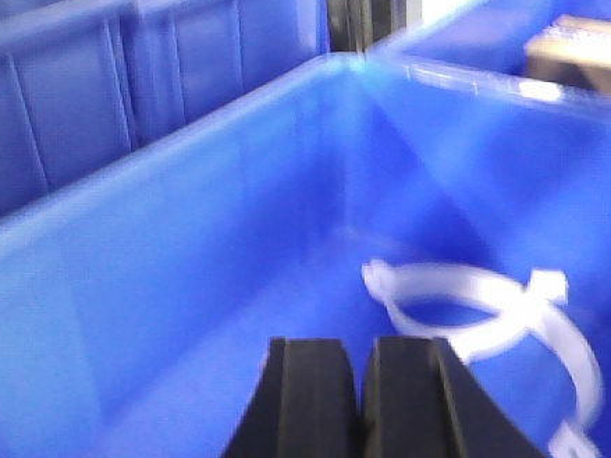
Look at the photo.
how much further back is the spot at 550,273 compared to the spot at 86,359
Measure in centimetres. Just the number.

11.2

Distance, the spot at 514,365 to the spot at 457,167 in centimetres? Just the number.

15.4

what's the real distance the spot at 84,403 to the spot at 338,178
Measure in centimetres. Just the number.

25.8

